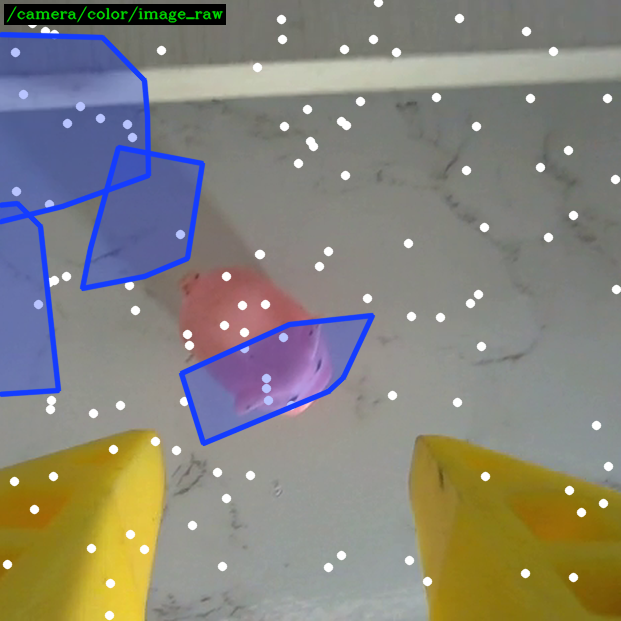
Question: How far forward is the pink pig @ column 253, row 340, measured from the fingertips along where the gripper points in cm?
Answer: 4.6

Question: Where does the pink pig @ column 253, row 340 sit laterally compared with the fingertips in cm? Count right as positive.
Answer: -1.0

